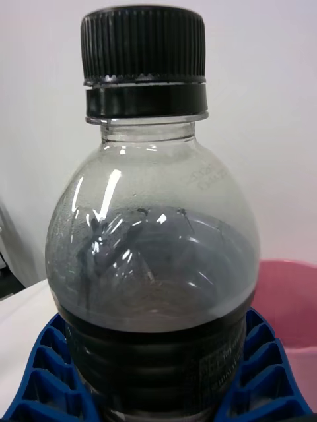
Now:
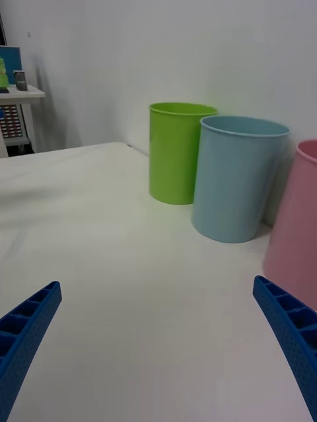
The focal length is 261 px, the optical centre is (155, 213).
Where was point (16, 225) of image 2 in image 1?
out of view
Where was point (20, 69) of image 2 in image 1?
out of view
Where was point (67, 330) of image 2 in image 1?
out of view
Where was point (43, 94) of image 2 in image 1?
[1, 231]
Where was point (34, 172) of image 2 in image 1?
out of view
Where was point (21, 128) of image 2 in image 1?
out of view
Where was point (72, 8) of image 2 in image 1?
[11, 156]
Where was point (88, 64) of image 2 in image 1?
[34, 199]
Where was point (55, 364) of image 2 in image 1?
out of view
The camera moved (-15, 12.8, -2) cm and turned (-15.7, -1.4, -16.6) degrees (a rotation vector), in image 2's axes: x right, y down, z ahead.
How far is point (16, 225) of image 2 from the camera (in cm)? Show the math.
Same point in image 1: out of view, so can't triangulate
Depth by eye: about 55.1 cm
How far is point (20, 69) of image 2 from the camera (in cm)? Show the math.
Same point in image 1: out of view, so can't triangulate
Depth by eye: about 164.0 cm
